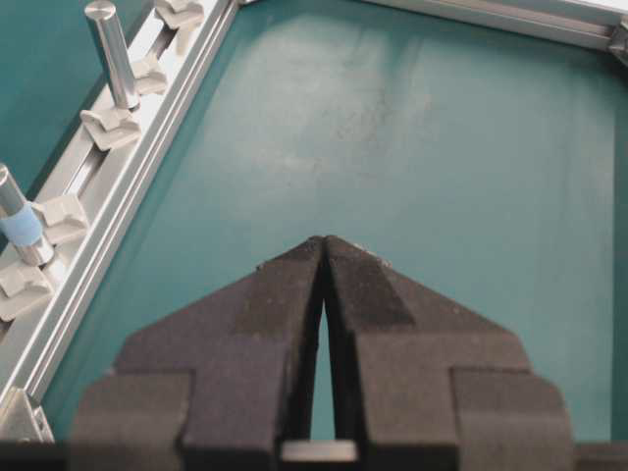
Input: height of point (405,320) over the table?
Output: 16.9 centimeters.
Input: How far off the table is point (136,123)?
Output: 3.3 centimeters.
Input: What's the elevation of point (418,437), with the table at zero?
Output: 18.0 centimeters.
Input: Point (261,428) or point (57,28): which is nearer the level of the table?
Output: Point (57,28).
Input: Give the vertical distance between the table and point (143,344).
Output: 17.0 centimeters.
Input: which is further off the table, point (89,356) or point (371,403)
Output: Point (371,403).
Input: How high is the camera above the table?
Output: 23.8 centimeters.
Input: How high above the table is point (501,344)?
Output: 17.5 centimeters.
